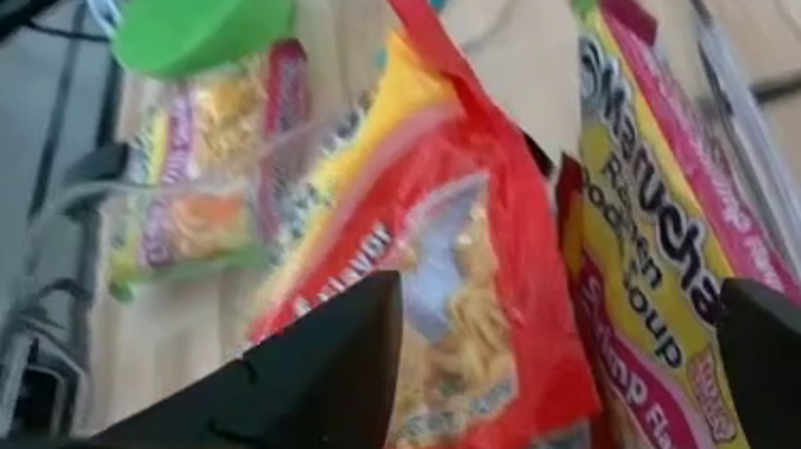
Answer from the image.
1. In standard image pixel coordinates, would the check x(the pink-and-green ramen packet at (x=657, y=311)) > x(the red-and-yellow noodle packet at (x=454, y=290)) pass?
Yes.
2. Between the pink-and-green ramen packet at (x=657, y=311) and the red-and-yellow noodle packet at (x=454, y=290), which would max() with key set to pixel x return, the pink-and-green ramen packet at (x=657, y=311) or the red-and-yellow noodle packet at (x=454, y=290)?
The pink-and-green ramen packet.
